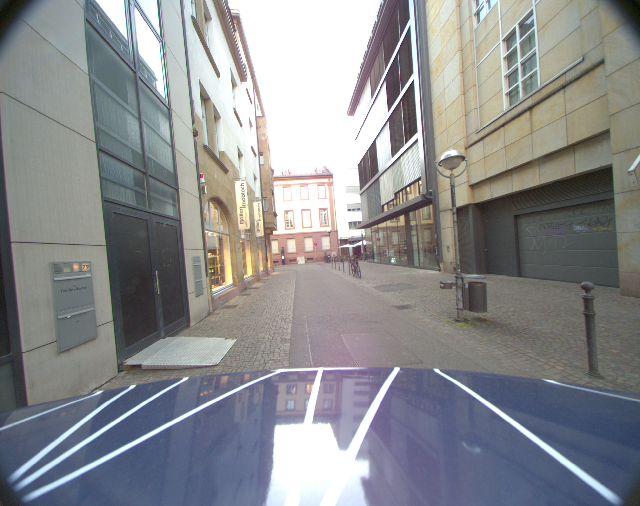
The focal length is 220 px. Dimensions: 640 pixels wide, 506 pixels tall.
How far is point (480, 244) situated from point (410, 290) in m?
3.94

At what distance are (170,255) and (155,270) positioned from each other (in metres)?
0.55

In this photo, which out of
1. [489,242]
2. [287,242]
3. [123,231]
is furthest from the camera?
[287,242]

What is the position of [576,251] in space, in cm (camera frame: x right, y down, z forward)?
(744, -10, 655)

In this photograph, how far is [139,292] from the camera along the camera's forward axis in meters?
3.69

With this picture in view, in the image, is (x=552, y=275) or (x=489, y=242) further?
(x=489, y=242)

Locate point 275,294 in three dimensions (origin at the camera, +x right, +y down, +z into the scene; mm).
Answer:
(-1915, 1652, 9485)

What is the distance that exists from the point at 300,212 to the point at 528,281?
30.2 metres

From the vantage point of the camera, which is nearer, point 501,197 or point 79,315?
point 79,315

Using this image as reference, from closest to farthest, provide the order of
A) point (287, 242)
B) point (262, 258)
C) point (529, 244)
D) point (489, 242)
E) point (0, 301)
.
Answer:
1. point (0, 301)
2. point (529, 244)
3. point (489, 242)
4. point (262, 258)
5. point (287, 242)

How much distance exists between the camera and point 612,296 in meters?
5.59

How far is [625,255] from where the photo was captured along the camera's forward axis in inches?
198

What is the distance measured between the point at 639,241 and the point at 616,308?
4.92 feet

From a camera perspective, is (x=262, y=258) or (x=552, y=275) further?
(x=262, y=258)

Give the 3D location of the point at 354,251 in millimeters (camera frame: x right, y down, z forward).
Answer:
(5815, -666, 39767)

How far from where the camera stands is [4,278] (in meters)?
2.01

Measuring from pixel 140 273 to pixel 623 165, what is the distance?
993 cm

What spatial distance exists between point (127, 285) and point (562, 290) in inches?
410

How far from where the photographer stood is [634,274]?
4.91 meters

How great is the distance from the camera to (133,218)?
12.0 ft

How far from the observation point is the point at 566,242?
22.3 feet

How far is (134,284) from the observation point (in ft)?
11.7

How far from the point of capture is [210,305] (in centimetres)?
642
